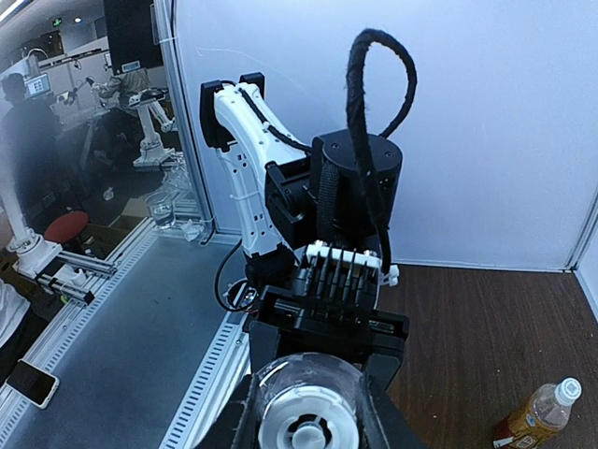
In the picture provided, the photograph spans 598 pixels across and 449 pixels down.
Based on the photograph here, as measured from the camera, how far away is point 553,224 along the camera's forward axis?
607 mm

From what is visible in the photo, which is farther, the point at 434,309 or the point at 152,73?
the point at 152,73

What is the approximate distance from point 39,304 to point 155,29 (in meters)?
0.818

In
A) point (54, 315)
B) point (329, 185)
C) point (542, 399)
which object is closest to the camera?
point (329, 185)

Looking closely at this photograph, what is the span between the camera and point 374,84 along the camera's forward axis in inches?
21.79

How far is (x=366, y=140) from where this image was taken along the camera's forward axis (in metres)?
0.115

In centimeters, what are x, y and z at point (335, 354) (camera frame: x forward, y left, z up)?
(18.6, -2.0, -8.2)

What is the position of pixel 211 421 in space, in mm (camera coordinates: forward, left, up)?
(430, 149, -322)

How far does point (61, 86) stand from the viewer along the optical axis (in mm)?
2473

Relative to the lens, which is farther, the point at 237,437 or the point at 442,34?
the point at 442,34

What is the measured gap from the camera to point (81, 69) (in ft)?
8.860

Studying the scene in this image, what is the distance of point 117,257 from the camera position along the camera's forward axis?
2.627ft

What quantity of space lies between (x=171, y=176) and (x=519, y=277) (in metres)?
1.138

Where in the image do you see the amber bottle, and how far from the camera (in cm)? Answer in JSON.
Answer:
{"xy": [537, 416], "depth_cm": 26.3}

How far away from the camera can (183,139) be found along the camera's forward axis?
0.704 m

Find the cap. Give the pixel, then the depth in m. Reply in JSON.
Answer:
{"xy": [304, 423], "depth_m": 0.081}

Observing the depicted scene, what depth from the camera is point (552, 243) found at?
0.633 metres

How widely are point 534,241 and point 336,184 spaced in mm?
711

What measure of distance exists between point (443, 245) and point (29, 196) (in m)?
3.193
